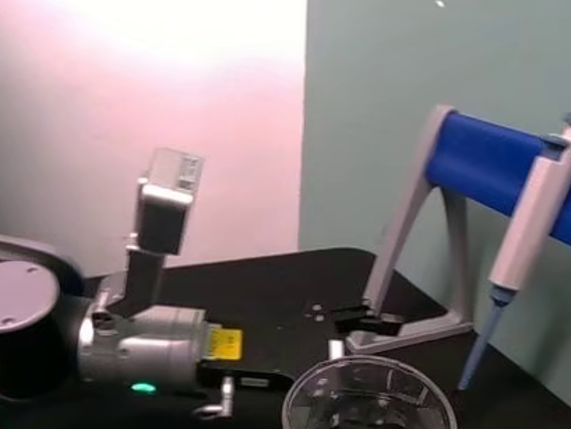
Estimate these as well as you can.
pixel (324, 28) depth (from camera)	97.5 centimetres
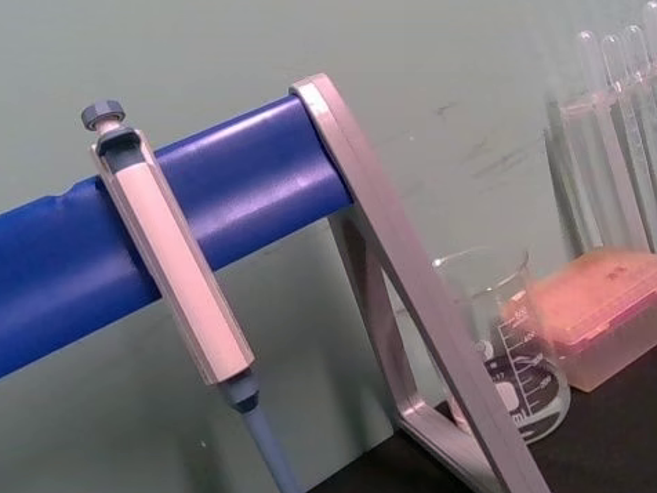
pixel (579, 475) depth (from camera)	32.2 centimetres
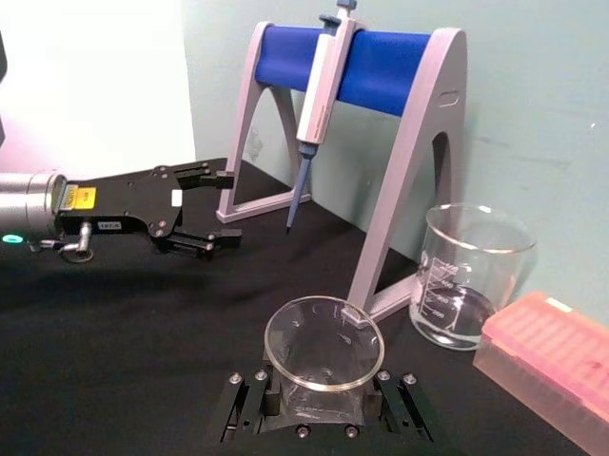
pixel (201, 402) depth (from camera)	29.9 centimetres
